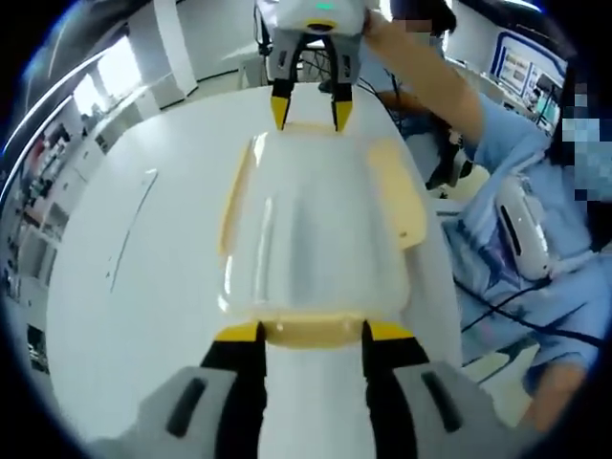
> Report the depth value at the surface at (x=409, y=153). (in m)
0.346
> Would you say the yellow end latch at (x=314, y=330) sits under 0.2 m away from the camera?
Yes.
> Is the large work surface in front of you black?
No, the work surface is white.
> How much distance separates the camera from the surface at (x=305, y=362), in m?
0.182
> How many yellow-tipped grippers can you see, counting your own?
There are two yellow-tipped grippers.
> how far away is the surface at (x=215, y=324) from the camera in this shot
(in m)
0.204
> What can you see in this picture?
A container with a translucent, whitish top and yellow edge pieces is over a white table, with yellow-tipped grippers at its near and far ends and people in light blue clothing on the right.
